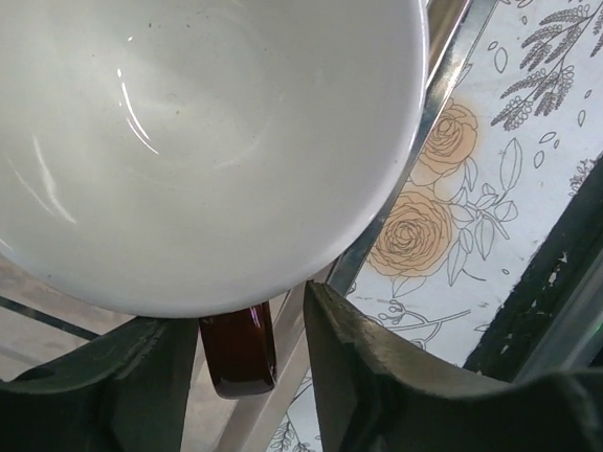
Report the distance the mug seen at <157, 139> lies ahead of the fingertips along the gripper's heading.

1.1 inches.

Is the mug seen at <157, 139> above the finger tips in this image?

Yes.

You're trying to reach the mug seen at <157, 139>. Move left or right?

Left.

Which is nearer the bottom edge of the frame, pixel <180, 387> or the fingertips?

Pixel <180, 387>.

